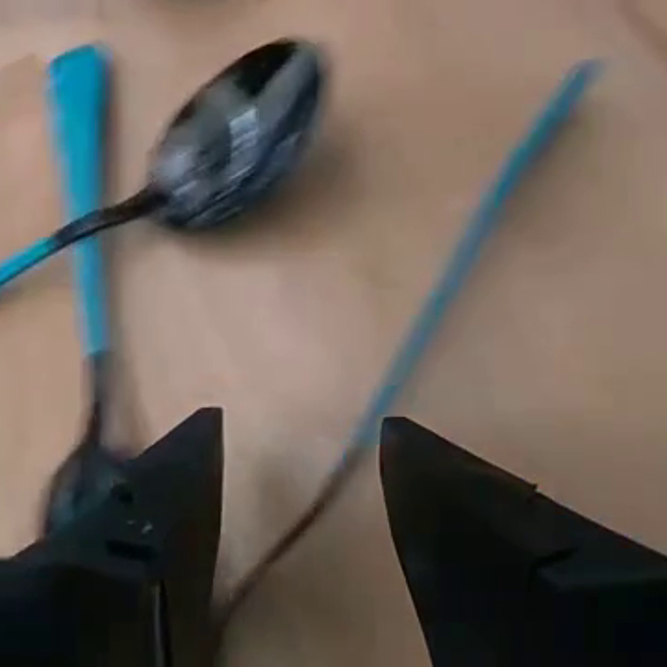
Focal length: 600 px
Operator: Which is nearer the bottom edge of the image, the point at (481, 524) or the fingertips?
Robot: the point at (481, 524)
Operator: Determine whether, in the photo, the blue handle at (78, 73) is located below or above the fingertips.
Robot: above
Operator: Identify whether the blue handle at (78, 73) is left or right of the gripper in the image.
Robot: left
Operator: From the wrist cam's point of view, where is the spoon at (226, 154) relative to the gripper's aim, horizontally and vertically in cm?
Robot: left 1.8 cm and up 4.9 cm
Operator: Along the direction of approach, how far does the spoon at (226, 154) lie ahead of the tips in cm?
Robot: around 3.3 cm
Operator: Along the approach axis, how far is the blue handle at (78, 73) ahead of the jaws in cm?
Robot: around 8.7 cm
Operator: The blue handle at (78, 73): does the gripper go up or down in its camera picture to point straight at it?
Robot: up
